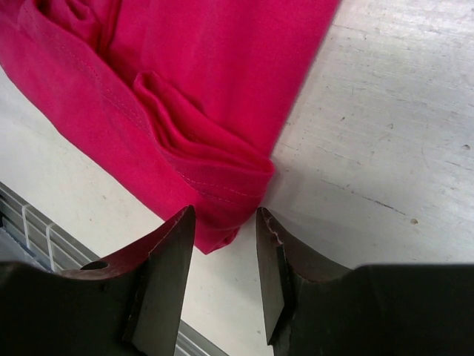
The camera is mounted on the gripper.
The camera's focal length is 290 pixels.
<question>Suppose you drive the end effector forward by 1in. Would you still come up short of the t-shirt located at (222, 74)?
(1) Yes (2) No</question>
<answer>(1) Yes</answer>
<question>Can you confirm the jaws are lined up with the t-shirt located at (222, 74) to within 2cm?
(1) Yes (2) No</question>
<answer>(2) No</answer>
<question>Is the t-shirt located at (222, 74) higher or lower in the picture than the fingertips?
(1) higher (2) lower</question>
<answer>(1) higher</answer>
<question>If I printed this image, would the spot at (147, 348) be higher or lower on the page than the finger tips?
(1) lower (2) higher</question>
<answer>(1) lower</answer>
